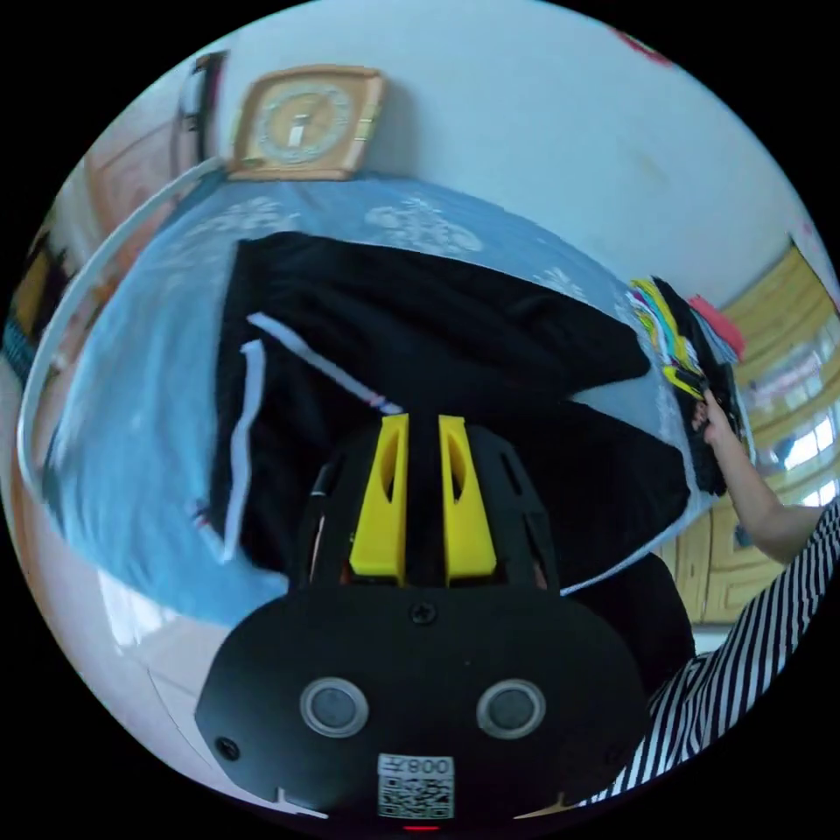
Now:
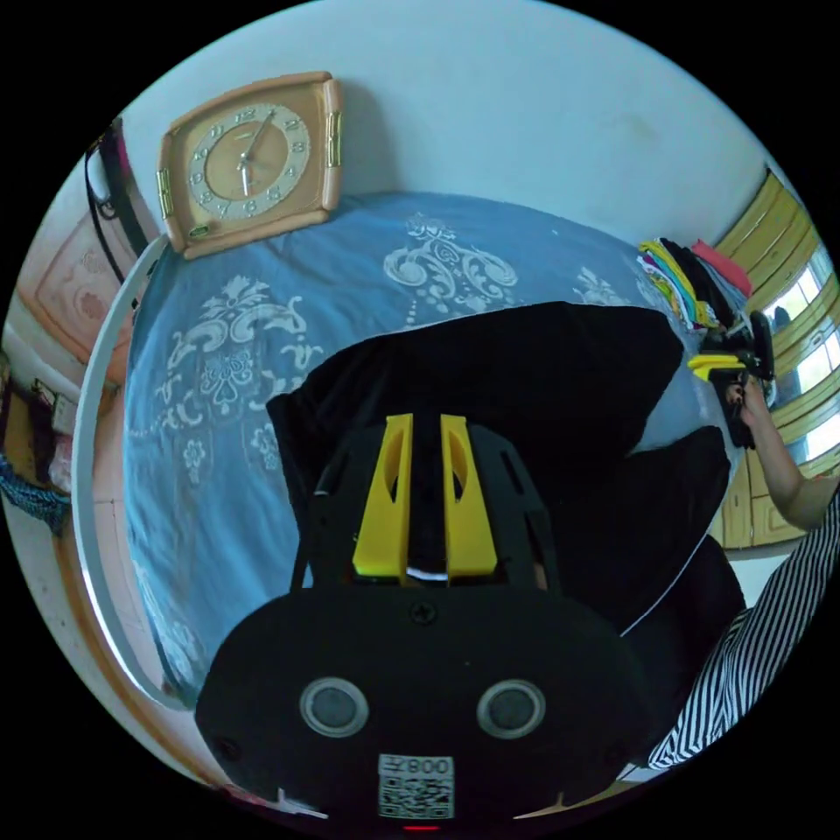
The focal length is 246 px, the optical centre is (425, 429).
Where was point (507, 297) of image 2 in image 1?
[462, 254]
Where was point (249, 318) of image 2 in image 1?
[256, 218]
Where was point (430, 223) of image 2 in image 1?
[424, 200]
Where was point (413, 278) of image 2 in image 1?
[387, 223]
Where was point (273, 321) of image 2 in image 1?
[271, 222]
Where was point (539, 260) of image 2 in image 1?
[511, 247]
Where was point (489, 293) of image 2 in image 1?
[447, 247]
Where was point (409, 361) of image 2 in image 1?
[347, 251]
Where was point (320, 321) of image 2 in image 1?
[303, 228]
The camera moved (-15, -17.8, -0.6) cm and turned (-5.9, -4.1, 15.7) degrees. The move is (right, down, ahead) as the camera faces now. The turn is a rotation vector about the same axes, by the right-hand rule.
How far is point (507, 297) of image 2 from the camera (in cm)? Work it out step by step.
In image 1: (462, 254)
Lens distortion: too large to triangulate
Depth: about 39.9 cm
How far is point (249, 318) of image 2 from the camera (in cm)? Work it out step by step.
In image 1: (256, 218)
Lens distortion: too large to triangulate
Depth: about 30.8 cm
